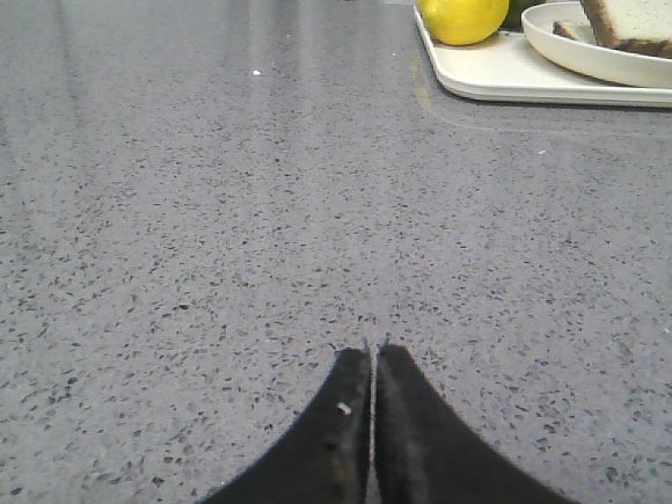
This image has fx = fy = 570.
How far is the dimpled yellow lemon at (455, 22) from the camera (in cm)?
48.2
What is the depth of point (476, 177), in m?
0.30
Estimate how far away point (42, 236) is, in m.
0.23
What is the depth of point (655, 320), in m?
0.21
